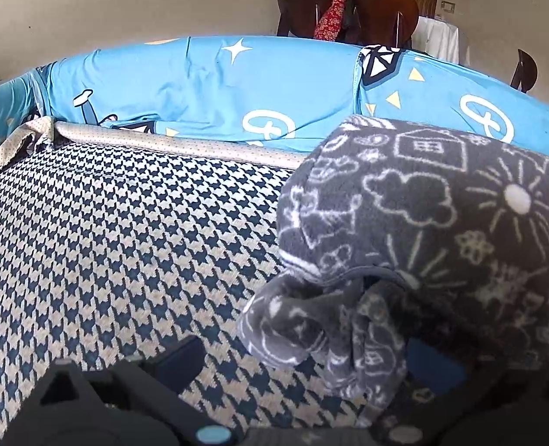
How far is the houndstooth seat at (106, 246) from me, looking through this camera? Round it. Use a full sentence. Measured from the camera, the houndstooth seat at (106, 246) is 30 centimeters away.
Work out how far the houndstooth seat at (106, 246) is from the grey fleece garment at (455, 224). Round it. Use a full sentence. distance from the houndstooth seat at (106, 246) to the grey fleece garment at (455, 224) is roughly 31 centimeters
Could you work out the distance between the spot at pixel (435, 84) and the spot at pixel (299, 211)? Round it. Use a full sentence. Measured in 3D, the distance from the spot at pixel (435, 84) to the spot at pixel (299, 211) is 33 centimeters.
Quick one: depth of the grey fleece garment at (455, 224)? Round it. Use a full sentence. The grey fleece garment at (455, 224) is at a depth of 11 centimeters.
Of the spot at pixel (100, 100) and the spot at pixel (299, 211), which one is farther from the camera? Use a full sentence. Between the spot at pixel (299, 211) and the spot at pixel (100, 100), the greater distance from the camera belongs to the spot at pixel (100, 100).
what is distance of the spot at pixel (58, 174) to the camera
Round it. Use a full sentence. The spot at pixel (58, 174) is at a depth of 41 centimeters.
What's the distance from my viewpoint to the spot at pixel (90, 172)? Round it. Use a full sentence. The spot at pixel (90, 172) lies at roughly 43 centimeters from the camera.
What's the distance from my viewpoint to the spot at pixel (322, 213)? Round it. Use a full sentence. The camera sees the spot at pixel (322, 213) at a depth of 14 centimeters.
